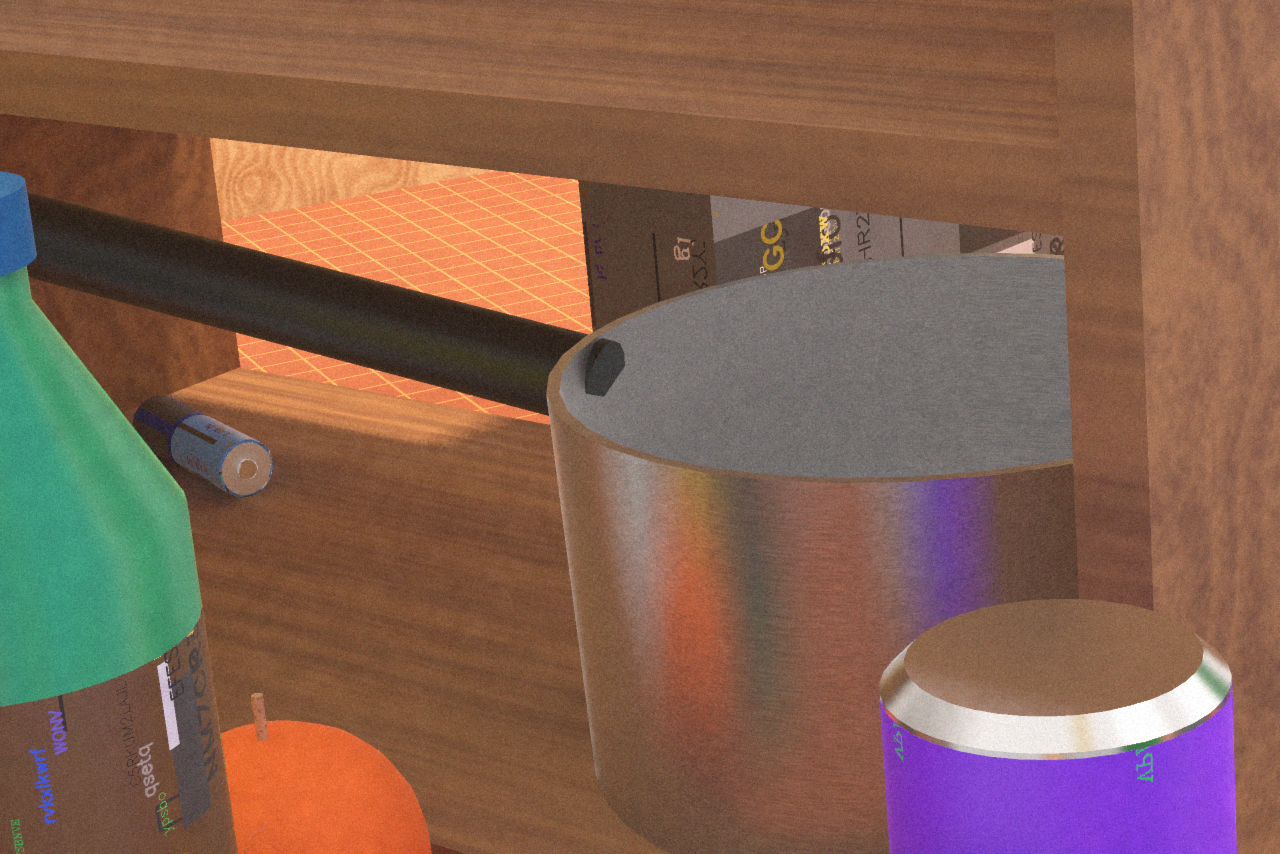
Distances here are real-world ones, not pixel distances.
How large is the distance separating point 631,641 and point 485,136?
12.0 cm

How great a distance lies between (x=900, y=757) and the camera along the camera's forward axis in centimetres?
44.8

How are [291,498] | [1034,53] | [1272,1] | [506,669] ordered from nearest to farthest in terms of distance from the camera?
[1272,1] → [1034,53] → [506,669] → [291,498]

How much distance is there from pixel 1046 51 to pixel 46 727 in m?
0.236

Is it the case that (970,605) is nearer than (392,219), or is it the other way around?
(970,605)

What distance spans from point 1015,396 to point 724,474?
168mm

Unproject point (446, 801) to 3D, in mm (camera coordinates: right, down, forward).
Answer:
(-45, 88, 701)

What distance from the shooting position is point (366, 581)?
843 millimetres

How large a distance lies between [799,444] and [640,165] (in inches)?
7.96

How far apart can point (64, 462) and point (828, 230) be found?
1.562ft

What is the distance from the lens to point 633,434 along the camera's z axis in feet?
2.411

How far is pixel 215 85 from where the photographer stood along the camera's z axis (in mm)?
651

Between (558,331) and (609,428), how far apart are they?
27 mm

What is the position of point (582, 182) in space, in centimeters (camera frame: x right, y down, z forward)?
(-1.8, -7.7, 94.9)

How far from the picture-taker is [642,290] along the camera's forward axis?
0.944 m

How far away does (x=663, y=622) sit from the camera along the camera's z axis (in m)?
0.641

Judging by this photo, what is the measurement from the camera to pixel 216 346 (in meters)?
1.044

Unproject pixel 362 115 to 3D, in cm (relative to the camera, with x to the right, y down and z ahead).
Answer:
(-5.8, -6.5, 62.4)

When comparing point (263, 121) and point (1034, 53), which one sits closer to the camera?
point (1034, 53)

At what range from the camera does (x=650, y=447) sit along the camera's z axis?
2.432ft

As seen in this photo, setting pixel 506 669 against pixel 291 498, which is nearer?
pixel 506 669

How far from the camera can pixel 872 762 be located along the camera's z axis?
625mm

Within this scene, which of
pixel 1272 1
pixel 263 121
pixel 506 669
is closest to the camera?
pixel 1272 1
